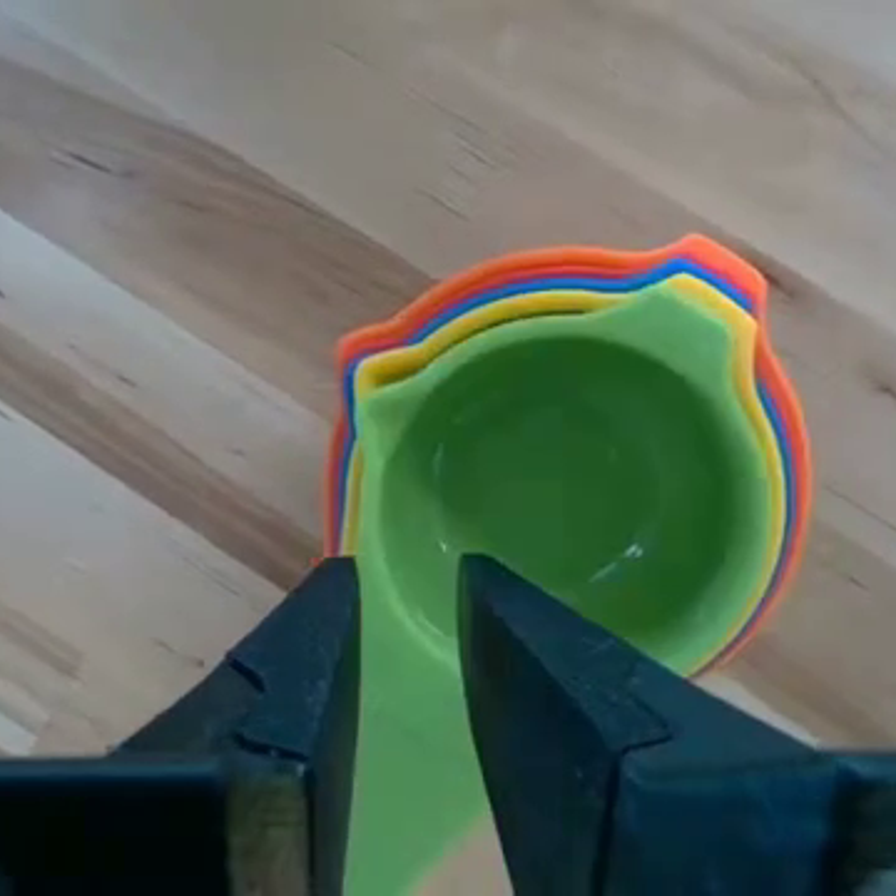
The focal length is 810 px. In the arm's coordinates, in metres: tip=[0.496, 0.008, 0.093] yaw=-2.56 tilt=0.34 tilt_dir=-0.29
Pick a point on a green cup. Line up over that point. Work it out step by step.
Green cup: at (563, 459)
Going straight down, the gripper lands at: (447, 524)
Error right in the picture ≈ 0.022 m
Error up in the picture ≈ 0.013 m
Picture right, in the arm's axes = (cos(yaw), sin(yaw)) = (cos(-2.56), sin(-2.56)) = (-0.836, -0.549)
Picture up, in the arm's axes = (-sin(yaw), cos(yaw)) = (0.549, -0.836)
Move = error right × picture right + error up × picture up = 0.022 × (-0.836, -0.549) + 0.013 × (0.549, -0.836) = (-0.011, -0.023) m
Target = tip + move = (0.496, 0.008) + (-0.011, -0.023) = (0.485, -0.015) m
Distance to move = √((-0.011)² + (-0.023)²) = 0.025 m
Lined up before moving (within 0.02 m)? 0.025 ≥ 0.02, so no
